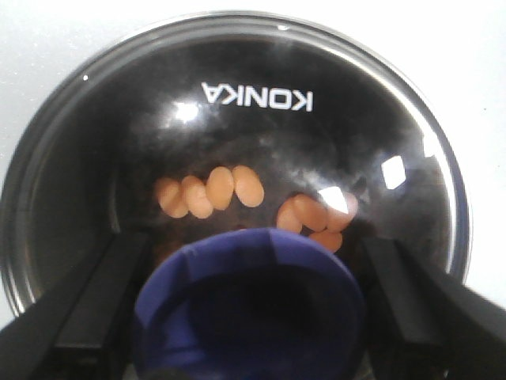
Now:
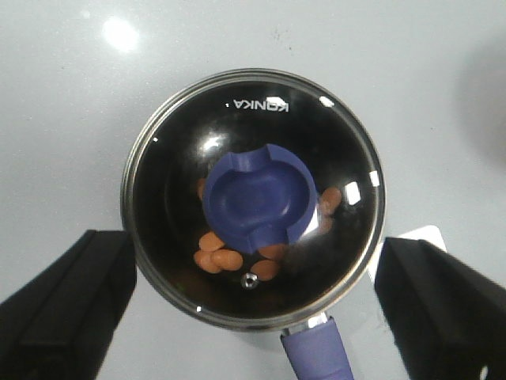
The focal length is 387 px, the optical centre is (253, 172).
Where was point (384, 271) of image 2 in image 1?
on the gripper
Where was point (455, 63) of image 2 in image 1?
out of view
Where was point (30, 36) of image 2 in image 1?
out of view
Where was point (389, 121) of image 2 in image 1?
[431, 95]
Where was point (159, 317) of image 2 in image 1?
hidden
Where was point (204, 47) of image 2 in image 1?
out of view
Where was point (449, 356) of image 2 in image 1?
on the gripper
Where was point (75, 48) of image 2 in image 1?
out of view
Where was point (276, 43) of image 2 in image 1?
out of view
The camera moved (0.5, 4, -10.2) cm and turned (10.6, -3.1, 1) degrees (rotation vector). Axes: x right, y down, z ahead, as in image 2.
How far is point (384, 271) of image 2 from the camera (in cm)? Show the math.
Match in image 1: it moves with the camera, so can't triangulate
Depth ≈ 10.0 cm
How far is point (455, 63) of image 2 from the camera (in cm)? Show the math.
Match in image 1: out of view, so can't triangulate
Depth ≈ 35.7 cm
